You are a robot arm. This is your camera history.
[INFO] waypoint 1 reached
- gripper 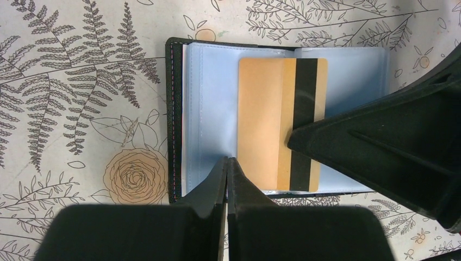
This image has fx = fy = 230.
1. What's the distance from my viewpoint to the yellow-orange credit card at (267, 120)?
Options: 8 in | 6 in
6 in
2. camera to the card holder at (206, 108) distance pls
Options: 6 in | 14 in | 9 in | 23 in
6 in
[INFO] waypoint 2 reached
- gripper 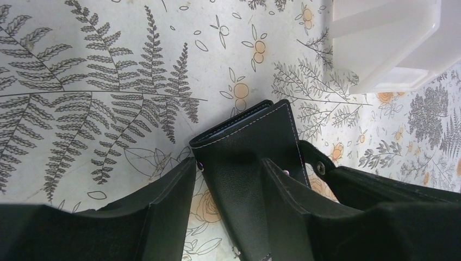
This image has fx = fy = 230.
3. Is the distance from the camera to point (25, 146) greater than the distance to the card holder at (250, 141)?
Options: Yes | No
No
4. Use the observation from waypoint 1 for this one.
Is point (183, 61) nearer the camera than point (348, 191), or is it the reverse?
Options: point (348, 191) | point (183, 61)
point (183, 61)
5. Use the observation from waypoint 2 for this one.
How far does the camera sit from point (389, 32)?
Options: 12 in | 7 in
7 in
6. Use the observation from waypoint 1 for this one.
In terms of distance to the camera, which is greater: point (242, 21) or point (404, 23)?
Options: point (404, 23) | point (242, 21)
point (404, 23)
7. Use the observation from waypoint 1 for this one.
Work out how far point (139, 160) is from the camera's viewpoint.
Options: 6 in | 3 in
6 in
